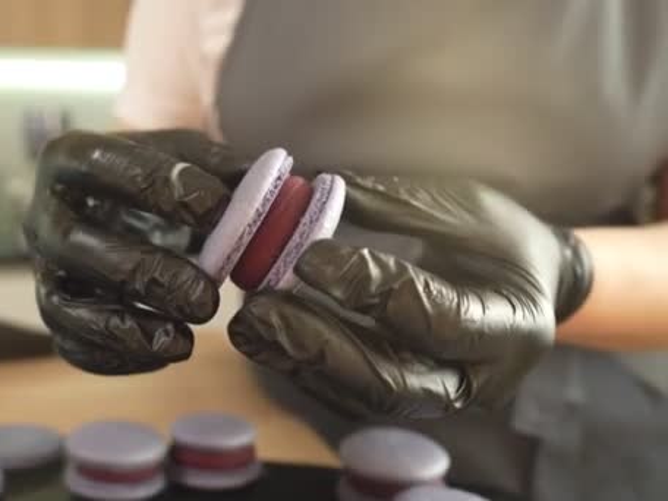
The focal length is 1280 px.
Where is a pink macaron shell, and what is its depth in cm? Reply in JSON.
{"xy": [243, 214], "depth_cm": 48.0}
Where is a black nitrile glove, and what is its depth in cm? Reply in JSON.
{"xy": [419, 305], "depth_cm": 48.0}
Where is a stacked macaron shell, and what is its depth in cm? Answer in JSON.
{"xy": [271, 224], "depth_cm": 48.9}
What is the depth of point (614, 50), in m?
0.65
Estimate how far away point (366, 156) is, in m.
0.68
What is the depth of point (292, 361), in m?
0.49
